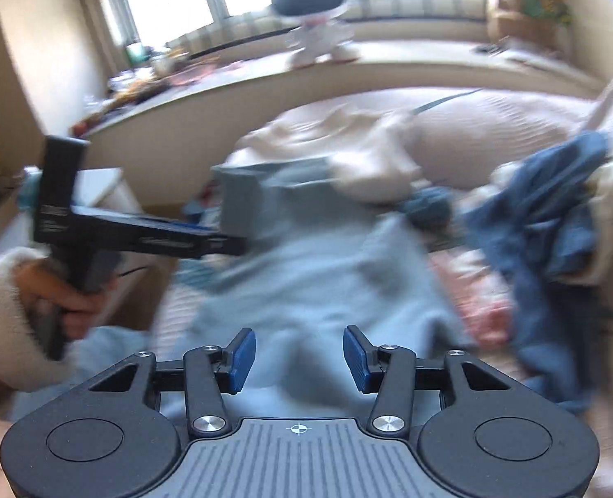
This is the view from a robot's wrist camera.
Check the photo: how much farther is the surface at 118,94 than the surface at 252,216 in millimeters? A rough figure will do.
Roughly 763 millimetres farther from the camera.

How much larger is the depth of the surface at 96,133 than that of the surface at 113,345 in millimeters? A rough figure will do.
About 702 millimetres.

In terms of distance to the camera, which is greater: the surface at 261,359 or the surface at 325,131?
The surface at 325,131, it's more distant.

